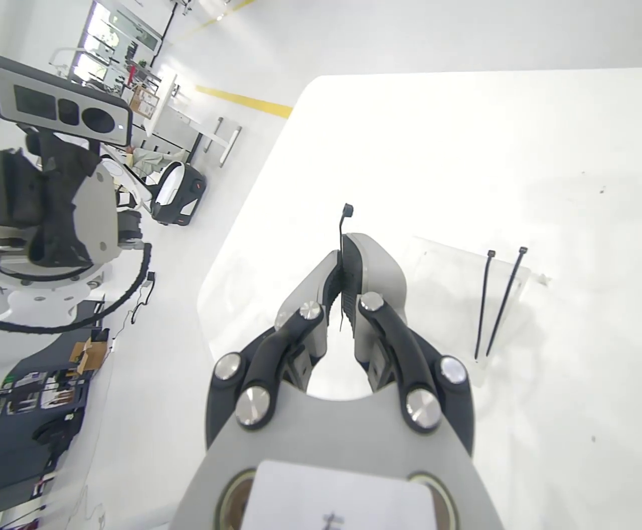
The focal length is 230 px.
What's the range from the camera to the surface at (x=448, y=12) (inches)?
45.6 inches
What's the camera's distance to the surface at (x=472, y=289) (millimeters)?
206 millimeters
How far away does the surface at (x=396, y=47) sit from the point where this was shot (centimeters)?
131.6 centimeters
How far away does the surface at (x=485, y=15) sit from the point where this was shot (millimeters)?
1030 millimeters
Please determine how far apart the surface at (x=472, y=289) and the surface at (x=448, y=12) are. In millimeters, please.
1639 millimeters
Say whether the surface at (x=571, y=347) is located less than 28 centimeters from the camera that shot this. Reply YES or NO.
YES
